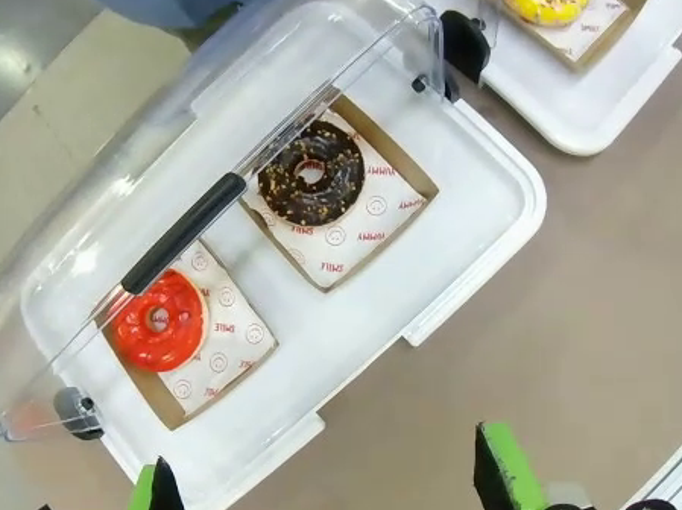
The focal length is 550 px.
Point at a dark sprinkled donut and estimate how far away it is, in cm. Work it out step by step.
Position in the image: (325, 149)
Opposite edges: (278, 215), (354, 142)
Size in pixels = √((354 - 278)² + (215 - 142)²) = 105 px
Real size ≈ 9.3 cm
Distance from the camera = focal length × real size / size in pixels = 550 × 9.3 / 105 = 48.7 cm
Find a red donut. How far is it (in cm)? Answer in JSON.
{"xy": [160, 330], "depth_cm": 49.0}
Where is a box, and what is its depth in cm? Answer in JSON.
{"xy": [416, 185], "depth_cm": 46.1}
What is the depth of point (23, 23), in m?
1.55
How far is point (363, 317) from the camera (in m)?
0.47
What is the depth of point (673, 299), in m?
0.41
